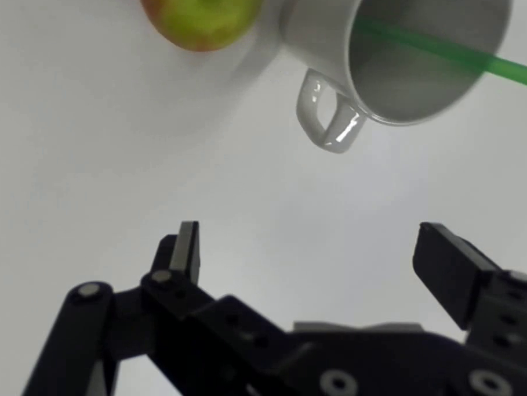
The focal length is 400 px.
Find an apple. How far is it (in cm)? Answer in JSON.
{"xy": [203, 15], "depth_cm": 19.4}
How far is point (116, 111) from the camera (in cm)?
26.7
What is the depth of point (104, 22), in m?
0.241
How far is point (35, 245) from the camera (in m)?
0.295
